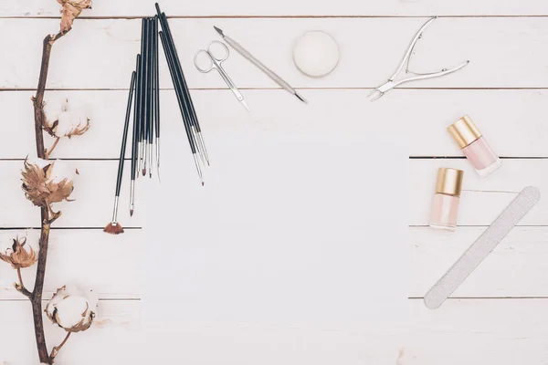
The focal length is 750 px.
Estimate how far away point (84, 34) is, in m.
0.802
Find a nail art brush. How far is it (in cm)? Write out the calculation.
Location: (157, 96)
Edge pixels: (155, 15), (159, 178)
Size in the image = √((159 - 155)² + (178 - 15)²) = 163 px
Real size ≈ 17.2 cm
Depth = focal length × real size / size in the image = 750 × 17.2 / 163 = 79.1 cm
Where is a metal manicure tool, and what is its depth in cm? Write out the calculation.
Location: (405, 62)
Edge pixels: (370, 99), (468, 60)
Size in the image = √((468 - 370)² + (99 - 60)²) = 105 px
Real size ≈ 11.3 cm
Depth = focal length × real size / size in the image = 750 × 11.3 / 105 = 80.7 cm
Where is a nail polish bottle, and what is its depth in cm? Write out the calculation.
Location: (474, 146)
Edge pixels: (457, 120), (492, 171)
Size in the image = √((492 - 457)² + (171 - 120)²) = 62 px
Real size ≈ 6.5 cm
Depth = focal length × real size / size in the image = 750 × 6.5 / 62 = 78.6 cm
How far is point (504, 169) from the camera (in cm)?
80.8
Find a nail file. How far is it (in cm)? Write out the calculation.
Location: (482, 246)
Edge pixels: (426, 306), (537, 189)
Size in the image = √((537 - 426)² + (306 - 189)²) = 161 px
Real size ≈ 17.3 cm
Depth = focal length × real size / size in the image = 750 × 17.3 / 161 = 80.6 cm
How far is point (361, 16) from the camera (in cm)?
80.2
